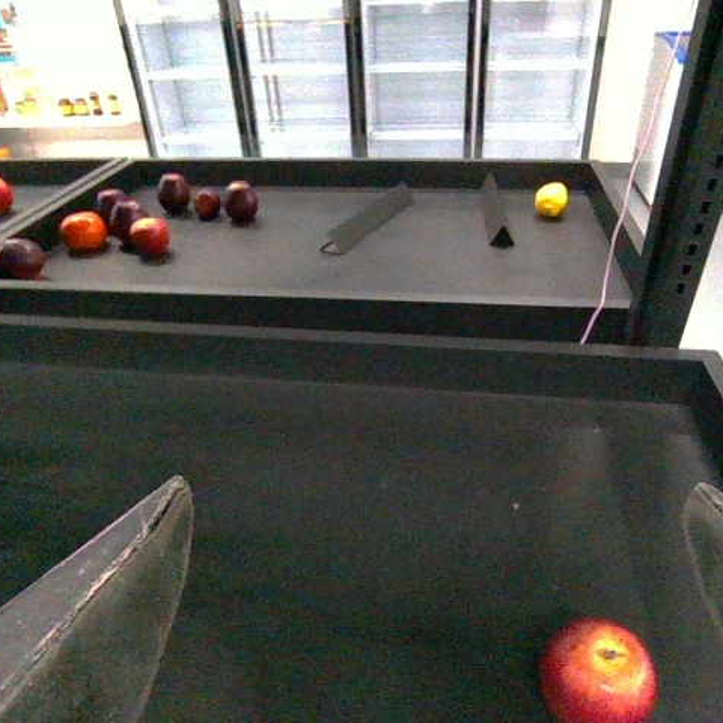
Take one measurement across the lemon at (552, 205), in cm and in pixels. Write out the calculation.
Actual span ≈ 8.2 cm
Edges: (552, 183), (552, 220)
Apparent span = 220 - 183 = 37 px
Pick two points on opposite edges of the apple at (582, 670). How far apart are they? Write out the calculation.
Actual span ≈ 8.0 cm
Edges: (539, 670), (654, 670)
Apparent span = 654 - 539 = 115 px
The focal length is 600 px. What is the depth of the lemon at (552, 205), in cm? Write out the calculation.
Distance from the camera = focal length * actual span / apparent span = 600 * 8.2 / 37 = 133.0 cm
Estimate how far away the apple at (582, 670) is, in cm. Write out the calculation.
Distance from the camera = focal length * actual span / apparent span = 600 * 8.0 / 115 = 41.7 cm
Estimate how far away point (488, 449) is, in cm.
71.2
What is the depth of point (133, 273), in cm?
114.4
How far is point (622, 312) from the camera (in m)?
0.839
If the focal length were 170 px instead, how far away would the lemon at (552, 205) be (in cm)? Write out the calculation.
Distance from the camera = focal length * actual span / apparent span = 170 * 8.2 / 37 = 37.7 cm
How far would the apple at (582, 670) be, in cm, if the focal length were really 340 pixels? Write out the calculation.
Distance from the camera = focal length * actual span / apparent span = 340 * 8.0 / 115 = 23.7 cm
